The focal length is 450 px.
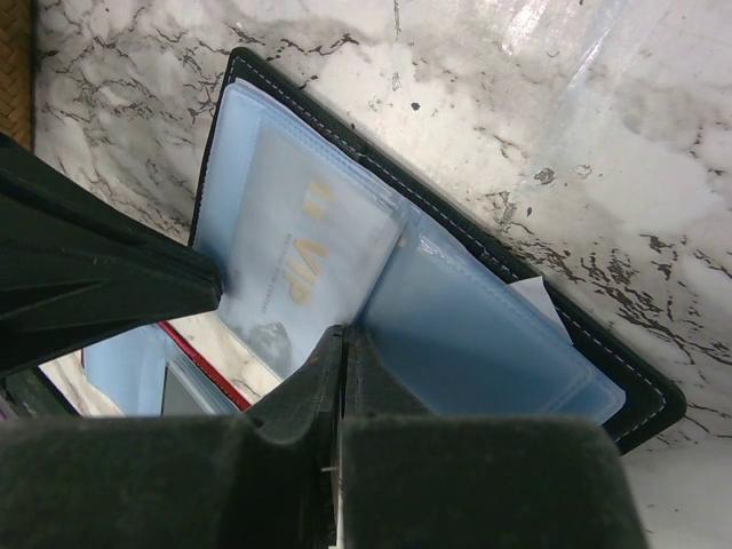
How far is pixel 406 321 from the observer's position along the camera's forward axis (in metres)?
0.13

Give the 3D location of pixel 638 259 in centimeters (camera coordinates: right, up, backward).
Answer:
(6.0, 0.4, -9.8)

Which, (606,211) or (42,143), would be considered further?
(42,143)

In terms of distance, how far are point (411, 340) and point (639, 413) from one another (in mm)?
61

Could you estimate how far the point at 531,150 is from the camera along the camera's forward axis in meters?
0.10

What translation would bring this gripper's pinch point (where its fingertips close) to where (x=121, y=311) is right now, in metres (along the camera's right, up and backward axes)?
(-0.081, 0.008, -0.007)

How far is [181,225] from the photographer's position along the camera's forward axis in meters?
0.20

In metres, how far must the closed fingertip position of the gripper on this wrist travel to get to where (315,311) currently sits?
0.01

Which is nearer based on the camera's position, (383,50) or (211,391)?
(383,50)

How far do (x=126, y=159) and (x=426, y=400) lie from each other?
0.566ft

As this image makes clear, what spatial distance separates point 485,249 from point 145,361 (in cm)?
20.7

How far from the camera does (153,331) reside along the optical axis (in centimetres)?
23.4

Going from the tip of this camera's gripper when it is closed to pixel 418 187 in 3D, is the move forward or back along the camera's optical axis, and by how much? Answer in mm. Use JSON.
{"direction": "back", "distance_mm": 28}

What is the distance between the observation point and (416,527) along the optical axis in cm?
2.9

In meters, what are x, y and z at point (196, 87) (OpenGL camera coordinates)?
(-0.063, 0.069, -0.161)

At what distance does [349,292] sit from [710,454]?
10.0cm

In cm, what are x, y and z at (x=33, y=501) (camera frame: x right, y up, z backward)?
(-2.3, -1.5, -3.0)

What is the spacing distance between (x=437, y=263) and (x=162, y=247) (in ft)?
0.31

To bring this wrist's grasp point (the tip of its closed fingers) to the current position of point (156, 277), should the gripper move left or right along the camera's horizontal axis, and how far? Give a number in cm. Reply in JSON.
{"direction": "left", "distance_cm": 6.5}

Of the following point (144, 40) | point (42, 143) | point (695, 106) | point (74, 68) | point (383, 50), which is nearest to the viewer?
point (695, 106)

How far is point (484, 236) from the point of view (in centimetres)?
11.6

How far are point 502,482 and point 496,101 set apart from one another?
0.10 meters

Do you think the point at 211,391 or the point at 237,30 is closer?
the point at 237,30

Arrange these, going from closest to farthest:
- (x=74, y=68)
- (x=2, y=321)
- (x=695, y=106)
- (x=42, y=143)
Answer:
(x=695, y=106)
(x=2, y=321)
(x=74, y=68)
(x=42, y=143)

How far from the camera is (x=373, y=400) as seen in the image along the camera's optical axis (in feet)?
0.28

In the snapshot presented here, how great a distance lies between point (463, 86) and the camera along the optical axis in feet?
0.35

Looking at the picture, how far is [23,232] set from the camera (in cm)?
12.0
